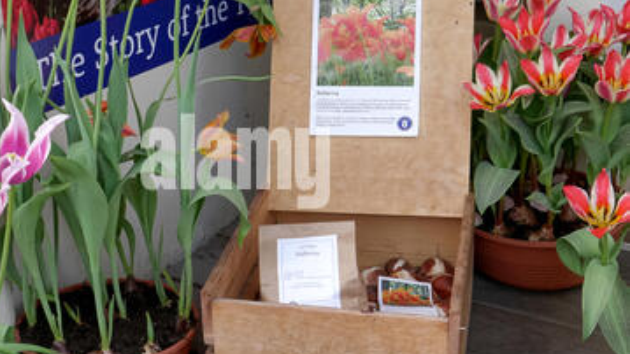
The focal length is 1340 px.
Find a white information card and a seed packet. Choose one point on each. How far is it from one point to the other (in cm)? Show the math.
White information card: at (365, 60), depth ≈ 184.3 cm
Seed packet: at (311, 265), depth ≈ 176.1 cm
Offset in the image plane ≈ 28.9 cm
Depth offset = 184.3 - 176.1 = 8.2 cm
Straight-line distance = √(offset in the image plane² + depth offset²) = √(28.9² + 8.2²) = 30.0 cm
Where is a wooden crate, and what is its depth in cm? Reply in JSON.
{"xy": [360, 193], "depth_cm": 184.7}
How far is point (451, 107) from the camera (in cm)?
181.9
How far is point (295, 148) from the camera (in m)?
1.857
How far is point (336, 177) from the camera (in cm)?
185.2
